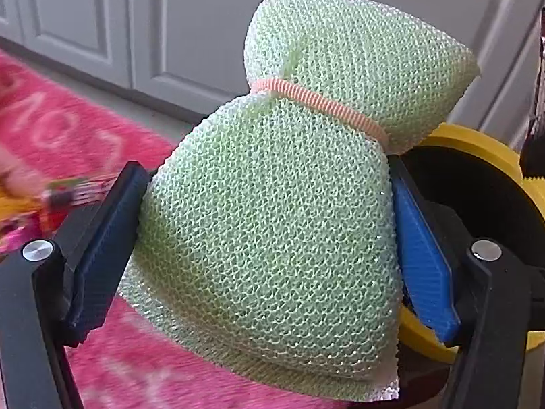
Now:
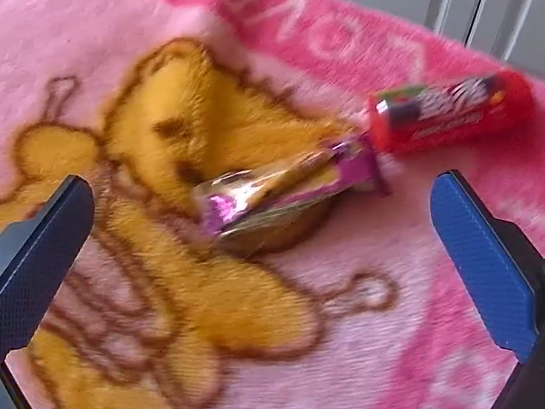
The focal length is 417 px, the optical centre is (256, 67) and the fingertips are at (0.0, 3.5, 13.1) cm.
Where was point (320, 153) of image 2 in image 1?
out of view
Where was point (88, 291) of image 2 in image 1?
out of view
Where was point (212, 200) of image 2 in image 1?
out of view
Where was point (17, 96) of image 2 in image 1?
out of view
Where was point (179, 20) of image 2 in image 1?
out of view
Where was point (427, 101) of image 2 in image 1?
[80, 191]
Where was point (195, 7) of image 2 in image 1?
out of view
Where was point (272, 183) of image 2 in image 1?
out of view
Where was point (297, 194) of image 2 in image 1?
out of view
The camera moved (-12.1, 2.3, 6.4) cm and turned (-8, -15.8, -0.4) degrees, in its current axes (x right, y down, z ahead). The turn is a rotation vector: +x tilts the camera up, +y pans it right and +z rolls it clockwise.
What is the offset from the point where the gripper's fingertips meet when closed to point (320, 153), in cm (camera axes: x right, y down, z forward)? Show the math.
Same point in image 1: out of view, so can't triangulate
Depth: about 18.1 cm
Right of the camera = (x - centre x) * depth / focal length = (320 - 256) * 18.1 / 417 = 2.8 cm
Down from the camera = (y - centre y) * depth / focal length = (153 - 67) * 18.1 / 417 = 3.7 cm
From the fingertips = (right, down, depth) - fingertips = (2.8, 3.7, 18.1) - (0.0, 3.5, 13.1) = (2.8, 0.2, 5.0) cm
Would the fingertips close on that exact spot? no
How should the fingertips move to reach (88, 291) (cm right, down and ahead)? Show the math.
Same point in image 1: out of view, so can't triangulate
Depth: about 15.2 cm
Right of the camera: about -7.3 cm
Down from the camera: about 9.8 cm
From the fingertips = (right, down, depth) - fingertips = (-7.3, 9.8, 15.2) - (0.0, 3.5, 13.1) = (-7.3, 6.3, 2.1) cm
Would the fingertips close on that exact spot? no
